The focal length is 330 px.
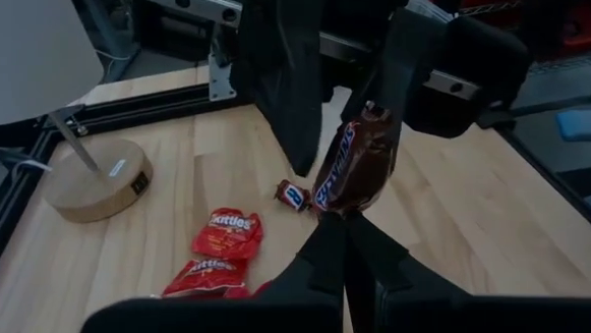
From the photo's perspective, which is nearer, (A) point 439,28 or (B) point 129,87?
(A) point 439,28

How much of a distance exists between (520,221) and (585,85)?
218.0 centimetres

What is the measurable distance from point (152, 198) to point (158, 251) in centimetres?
9.6

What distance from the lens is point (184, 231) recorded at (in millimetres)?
432

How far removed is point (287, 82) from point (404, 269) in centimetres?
7.5

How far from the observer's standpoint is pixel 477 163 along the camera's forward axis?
1.529ft

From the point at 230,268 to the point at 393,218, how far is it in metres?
0.207

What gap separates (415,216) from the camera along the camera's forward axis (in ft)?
1.352

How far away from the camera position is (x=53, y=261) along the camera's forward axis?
0.421 meters

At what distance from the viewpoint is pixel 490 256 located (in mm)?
364

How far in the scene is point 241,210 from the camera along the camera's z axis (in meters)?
0.449

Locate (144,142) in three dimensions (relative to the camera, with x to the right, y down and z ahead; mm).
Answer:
(-260, -42, 577)

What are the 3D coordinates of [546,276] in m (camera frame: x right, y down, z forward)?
(0.271, 0.118, 0.341)

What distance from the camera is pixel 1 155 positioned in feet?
1.749

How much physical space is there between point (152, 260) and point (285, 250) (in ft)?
0.540

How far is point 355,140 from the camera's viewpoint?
0.104 metres

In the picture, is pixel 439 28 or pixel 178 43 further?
pixel 178 43

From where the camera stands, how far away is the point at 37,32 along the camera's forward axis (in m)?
0.322

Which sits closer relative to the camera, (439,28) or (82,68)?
(439,28)

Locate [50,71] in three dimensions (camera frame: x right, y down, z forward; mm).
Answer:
(-249, -96, 340)

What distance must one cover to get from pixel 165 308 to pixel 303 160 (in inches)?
2.84

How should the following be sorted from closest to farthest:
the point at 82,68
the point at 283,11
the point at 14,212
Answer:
the point at 283,11, the point at 82,68, the point at 14,212

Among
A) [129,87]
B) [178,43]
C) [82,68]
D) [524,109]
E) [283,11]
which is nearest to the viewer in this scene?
[283,11]
